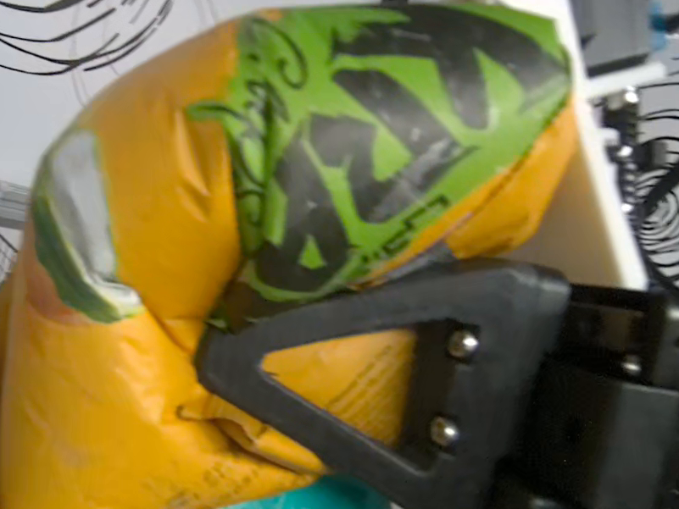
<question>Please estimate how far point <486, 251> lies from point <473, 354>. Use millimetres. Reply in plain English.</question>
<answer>26 mm</answer>
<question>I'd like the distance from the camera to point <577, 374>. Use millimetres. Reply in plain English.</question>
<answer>Close to 136 mm.</answer>
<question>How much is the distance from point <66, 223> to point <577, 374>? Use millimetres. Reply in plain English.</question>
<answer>I'd say 117 mm.</answer>
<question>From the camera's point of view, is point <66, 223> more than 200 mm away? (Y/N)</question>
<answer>N</answer>
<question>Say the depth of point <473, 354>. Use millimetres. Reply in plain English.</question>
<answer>The depth is 139 mm.</answer>
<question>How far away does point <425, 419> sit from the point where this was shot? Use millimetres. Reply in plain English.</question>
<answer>Close to 143 mm.</answer>
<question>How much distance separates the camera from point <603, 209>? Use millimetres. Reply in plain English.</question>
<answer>Depth: 153 mm.</answer>
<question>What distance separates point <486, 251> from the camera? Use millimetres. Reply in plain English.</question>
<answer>Around 151 mm.</answer>
